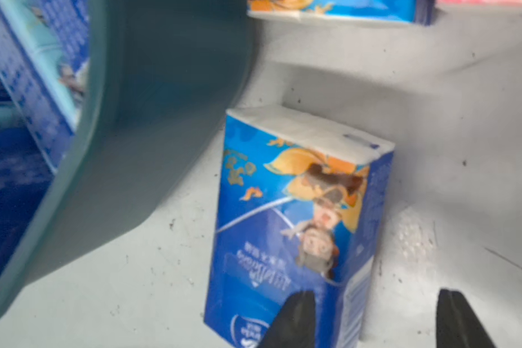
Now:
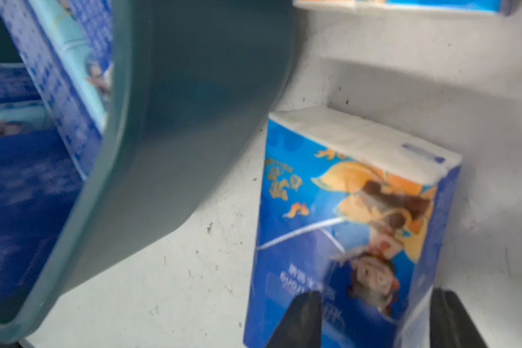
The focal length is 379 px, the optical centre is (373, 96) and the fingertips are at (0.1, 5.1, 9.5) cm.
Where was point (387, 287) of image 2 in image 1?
[329, 253]
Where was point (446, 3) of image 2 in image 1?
[371, 14]
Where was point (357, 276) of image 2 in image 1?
[304, 246]
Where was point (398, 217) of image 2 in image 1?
[337, 193]
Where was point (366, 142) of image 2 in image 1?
[312, 132]
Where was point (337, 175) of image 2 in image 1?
[285, 160]
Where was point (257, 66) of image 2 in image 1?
[216, 67]
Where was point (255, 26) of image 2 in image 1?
[215, 32]
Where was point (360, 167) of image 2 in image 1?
[304, 152]
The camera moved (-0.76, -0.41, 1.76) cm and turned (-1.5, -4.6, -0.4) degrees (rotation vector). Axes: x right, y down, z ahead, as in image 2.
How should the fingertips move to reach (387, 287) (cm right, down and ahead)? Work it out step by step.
Match in image 1: (329, 253)
Lens distortion: small
With the camera's turn undone = (329, 253) rotated by (1.5, 4.6, 0.4) degrees = (359, 240)
Parallax in y = 240 - 287 = -47 px
Pixels from centre = 240 - 96 = 144 px
Depth = (focal length × move down - pixels from centre × move ahead) / parallax = (379 × (-0.41) - 144 × 1.76) / (-47) = (-155.39 - 253.44) / (-47) = -408.83 / (-47) = 8.7 cm
Right of the camera ≈ 0.3 cm
Down from the camera ≈ 4.1 cm
From the fingertips = (right, down, depth) - fingertips = (0.3, 4.1, 8.7) - (0.1, 5.1, 9.5) = (0.2, -1.0, -0.8) cm
Between the fingers? maybe
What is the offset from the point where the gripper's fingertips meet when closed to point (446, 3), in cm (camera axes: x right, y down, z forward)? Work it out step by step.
Match in image 1: (371, 14)
Lens distortion: small
With the camera's turn undone = (371, 14) rotated by (1.5, 4.6, 0.4) degrees = (402, 3)
Parallax in x = 402 - 446 = -44 px
Pixels from centre = 402 - 373 = 29 px
Depth = (focal length × move right - pixels from centre × move ahead) / parallax = (379 × (-0.76) - 29 × 1.76) / (-44) = (-288.04 - 51.04) / (-44) = -339.08 / (-44) = 7.7 cm
Right of the camera = (x - centre x) × depth / focal length = (446 - 373) × 7.7 / 379 = 1.5 cm
Down from the camera = (y - centre y) × depth / focal length = (3 - 96) × 7.7 / 379 = -1.9 cm
From the fingertips = (right, down, depth) - fingertips = (1.5, -1.9, 7.7) - (0.1, 5.1, 9.5) = (1.4, -7.0, -1.8) cm
Between the fingers? no
